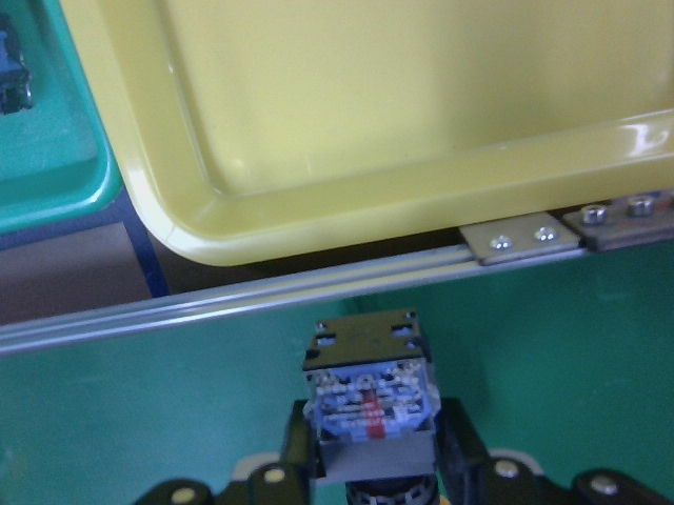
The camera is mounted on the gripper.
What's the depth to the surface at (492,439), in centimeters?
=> 23.8 centimeters.
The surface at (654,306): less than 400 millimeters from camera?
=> Yes.
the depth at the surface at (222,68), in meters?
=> 0.209 meters.
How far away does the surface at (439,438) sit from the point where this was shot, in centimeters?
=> 15.3 centimeters.
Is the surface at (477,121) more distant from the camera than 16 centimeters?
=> Yes.
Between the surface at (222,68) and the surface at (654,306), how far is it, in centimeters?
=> 21.4 centimeters.
